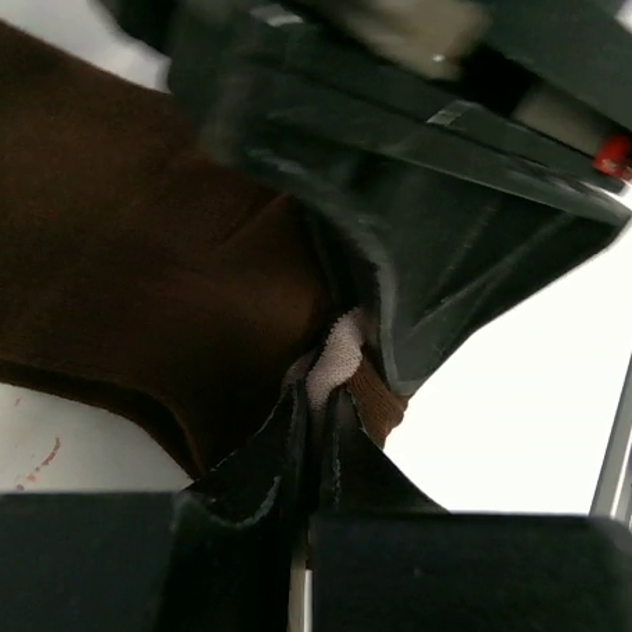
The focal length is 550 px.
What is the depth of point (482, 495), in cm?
21.4
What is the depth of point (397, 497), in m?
0.08
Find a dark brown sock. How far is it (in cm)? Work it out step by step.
Location: (71, 235)
Edge pixels: (15, 384), (151, 91)
Size in pixels = sqrt((151 - 15)**2 + (384 - 91)**2) = 323 px
Real size ~ 8.2 cm
Distance = focal length * real size / size in pixels = 550 * 8.2 / 323 = 14.0 cm
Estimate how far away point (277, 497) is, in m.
0.08
